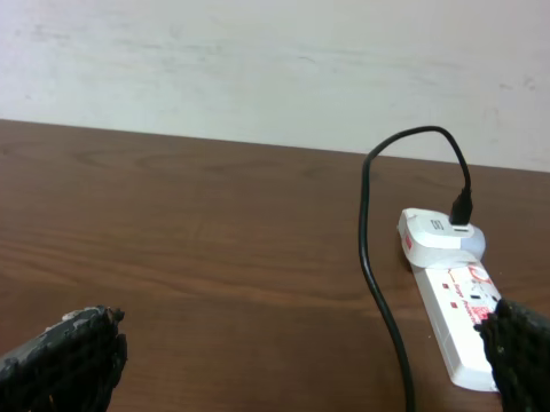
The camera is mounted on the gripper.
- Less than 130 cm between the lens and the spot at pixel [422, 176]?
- Yes.
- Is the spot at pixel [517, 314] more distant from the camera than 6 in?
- No.
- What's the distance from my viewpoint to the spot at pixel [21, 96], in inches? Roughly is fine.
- That's 24 in.
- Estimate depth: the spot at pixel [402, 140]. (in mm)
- 599 mm, roughly.
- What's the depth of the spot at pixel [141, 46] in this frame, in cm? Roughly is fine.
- Around 56 cm.
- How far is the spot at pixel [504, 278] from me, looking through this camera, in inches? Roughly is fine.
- The depth is 14 in.
